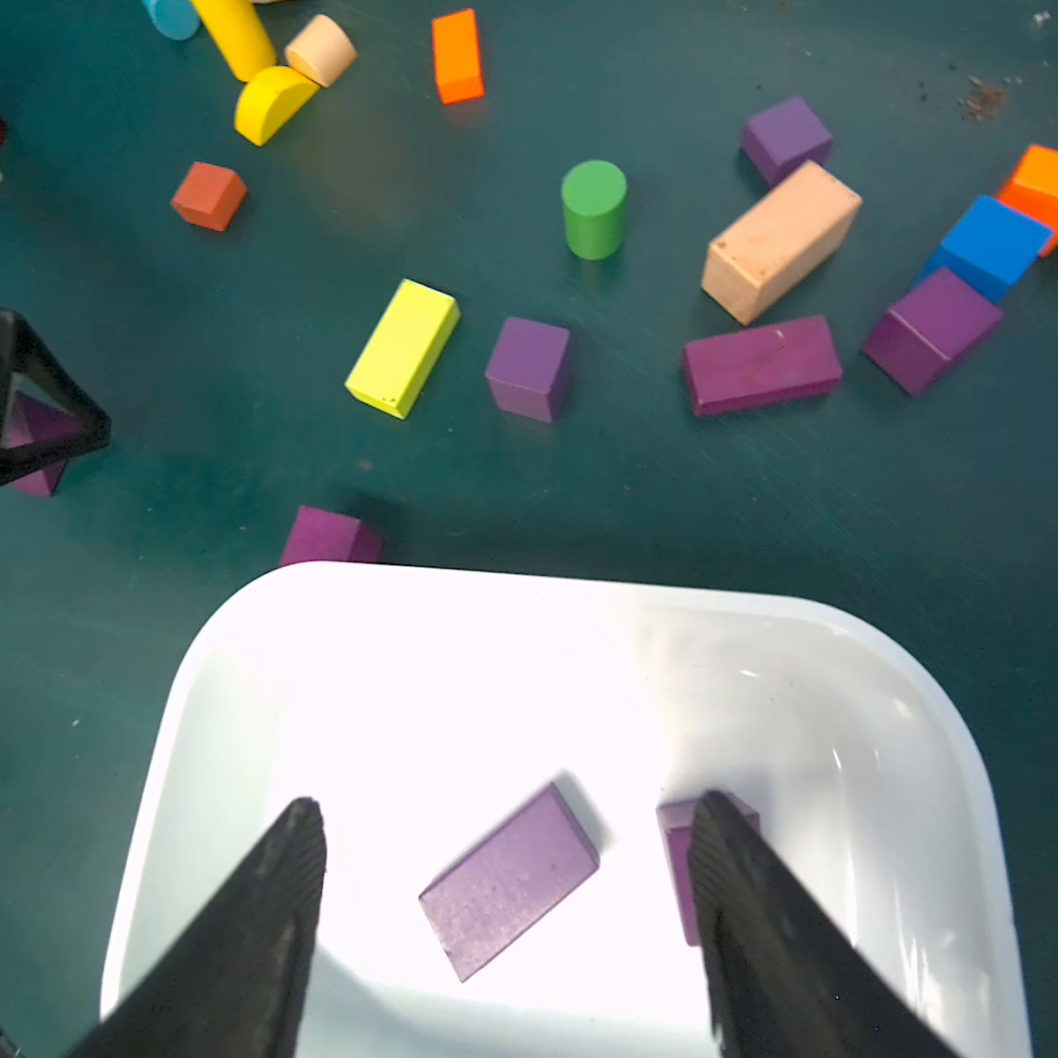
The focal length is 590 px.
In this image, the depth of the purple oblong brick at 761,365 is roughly 256 millimeters.
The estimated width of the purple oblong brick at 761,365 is 32 millimeters.
